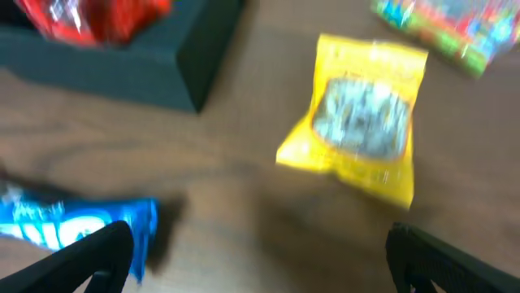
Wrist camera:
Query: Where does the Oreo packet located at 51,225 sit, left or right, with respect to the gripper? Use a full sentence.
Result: To reach the Oreo packet located at 51,225, the hand has to go left.
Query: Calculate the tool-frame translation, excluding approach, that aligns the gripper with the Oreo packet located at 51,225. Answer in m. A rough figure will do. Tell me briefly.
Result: Go 0.14 m to the left and 0.05 m down.
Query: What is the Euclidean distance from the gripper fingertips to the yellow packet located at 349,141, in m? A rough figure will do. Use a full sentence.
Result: Measured from the fingertips, the yellow packet located at 349,141 is 0.15 m away.
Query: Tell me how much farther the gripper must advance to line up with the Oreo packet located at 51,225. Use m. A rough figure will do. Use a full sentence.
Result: For the fingertips to be even with the Oreo packet located at 51,225, the arm must advance 0.06 m.
